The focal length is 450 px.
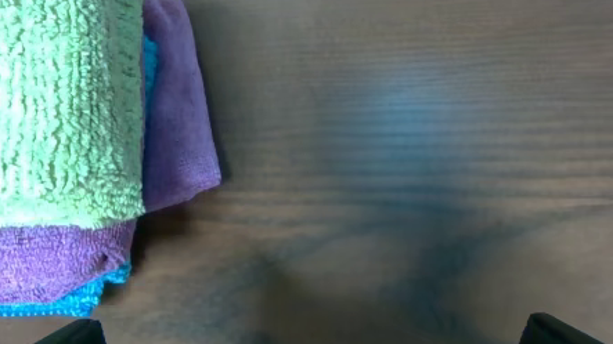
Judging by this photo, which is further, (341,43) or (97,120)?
(341,43)

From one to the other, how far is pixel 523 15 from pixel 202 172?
7.69 inches

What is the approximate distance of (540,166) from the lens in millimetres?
209

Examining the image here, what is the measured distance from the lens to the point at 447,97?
230 millimetres

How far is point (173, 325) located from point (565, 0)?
0.876 feet

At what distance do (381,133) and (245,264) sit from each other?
9.1 cm

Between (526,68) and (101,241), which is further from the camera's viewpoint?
(526,68)

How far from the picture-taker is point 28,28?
0.344 ft

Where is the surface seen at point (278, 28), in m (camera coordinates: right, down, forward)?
(-0.016, -0.083, 0.260)

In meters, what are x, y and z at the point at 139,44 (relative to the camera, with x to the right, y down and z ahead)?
(-0.063, -0.048, 0.170)

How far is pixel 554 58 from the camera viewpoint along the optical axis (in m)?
0.236

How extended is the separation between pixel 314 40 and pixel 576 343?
0.211 metres

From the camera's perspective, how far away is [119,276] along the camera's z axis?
0.607 ft

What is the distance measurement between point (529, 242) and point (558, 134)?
59 mm

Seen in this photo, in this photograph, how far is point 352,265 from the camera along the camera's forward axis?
0.638 feet

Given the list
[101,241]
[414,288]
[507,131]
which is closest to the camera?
[101,241]

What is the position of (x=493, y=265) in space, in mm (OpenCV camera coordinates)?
(79, 40, 189)

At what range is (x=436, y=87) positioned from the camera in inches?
9.19

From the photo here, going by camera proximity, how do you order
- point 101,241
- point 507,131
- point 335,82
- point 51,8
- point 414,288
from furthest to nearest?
1. point 335,82
2. point 507,131
3. point 414,288
4. point 101,241
5. point 51,8

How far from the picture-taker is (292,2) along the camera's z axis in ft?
0.882

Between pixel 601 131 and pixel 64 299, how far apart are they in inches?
9.78

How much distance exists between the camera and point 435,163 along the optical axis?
213mm

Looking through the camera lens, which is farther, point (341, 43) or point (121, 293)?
point (341, 43)
